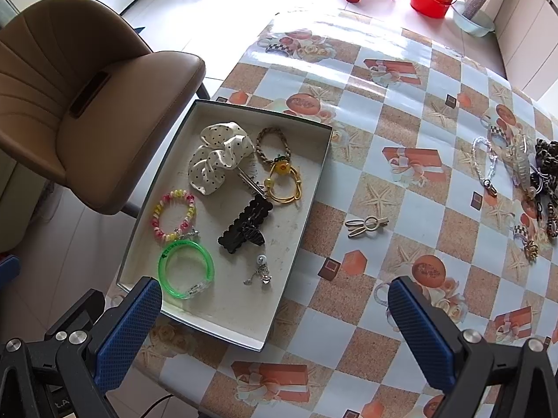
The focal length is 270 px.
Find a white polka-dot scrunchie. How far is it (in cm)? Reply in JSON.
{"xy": [218, 160], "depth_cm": 31.4}
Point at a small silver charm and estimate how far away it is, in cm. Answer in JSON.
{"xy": [259, 274], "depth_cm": 32.1}
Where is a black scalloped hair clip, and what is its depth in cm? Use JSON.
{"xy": [244, 230], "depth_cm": 31.5}
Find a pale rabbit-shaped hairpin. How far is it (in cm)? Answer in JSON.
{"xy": [367, 227], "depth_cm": 32.1}
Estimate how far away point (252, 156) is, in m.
0.366
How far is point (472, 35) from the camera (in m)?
1.115
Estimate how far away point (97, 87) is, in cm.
63.0
